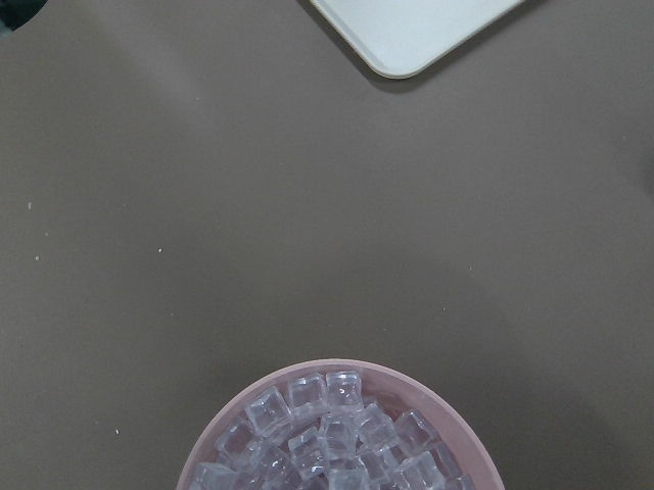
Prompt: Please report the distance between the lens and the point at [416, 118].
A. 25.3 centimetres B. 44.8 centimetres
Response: B

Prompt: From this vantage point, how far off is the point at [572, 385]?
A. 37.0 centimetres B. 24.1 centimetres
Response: A

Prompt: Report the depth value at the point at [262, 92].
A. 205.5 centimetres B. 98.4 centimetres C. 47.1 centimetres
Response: C

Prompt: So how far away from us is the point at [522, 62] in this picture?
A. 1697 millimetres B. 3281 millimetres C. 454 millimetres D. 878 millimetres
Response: C

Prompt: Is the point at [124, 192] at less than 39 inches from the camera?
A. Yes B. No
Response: A

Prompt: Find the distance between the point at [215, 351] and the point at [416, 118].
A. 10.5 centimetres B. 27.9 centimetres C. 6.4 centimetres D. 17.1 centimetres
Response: B

